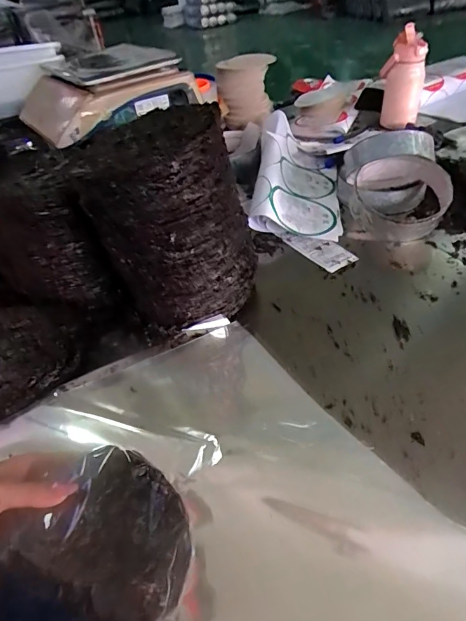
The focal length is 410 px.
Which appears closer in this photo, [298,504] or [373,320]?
[298,504]

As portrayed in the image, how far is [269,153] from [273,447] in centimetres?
74.1

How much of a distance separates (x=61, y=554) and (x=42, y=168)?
0.616 metres

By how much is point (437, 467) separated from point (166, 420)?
318mm

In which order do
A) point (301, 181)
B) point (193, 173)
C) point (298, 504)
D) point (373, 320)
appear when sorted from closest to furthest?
point (298, 504), point (193, 173), point (373, 320), point (301, 181)

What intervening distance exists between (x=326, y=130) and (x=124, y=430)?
1072mm

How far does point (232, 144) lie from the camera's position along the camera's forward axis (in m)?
1.194

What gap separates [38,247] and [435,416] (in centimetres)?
62.0

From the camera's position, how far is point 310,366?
0.575 meters

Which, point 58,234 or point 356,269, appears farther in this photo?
point 356,269

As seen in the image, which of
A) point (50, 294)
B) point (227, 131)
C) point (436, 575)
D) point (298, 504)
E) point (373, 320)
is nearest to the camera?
point (436, 575)

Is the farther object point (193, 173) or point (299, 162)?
point (299, 162)

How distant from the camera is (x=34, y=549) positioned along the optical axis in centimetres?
32.9

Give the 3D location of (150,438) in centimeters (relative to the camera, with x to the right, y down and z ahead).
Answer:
(-9.9, 15.3, 49.4)

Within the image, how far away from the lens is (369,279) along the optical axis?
727 millimetres

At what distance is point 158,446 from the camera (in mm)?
486

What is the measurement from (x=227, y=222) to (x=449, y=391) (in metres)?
0.362

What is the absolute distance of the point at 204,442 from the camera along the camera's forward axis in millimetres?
474

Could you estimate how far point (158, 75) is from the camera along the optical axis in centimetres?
87.0

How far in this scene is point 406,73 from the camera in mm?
1141

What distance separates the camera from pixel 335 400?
0.536 m

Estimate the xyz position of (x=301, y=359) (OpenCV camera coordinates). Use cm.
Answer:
(9.7, 6.8, 58.3)

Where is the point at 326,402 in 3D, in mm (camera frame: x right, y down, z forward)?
(121, 119, 538)
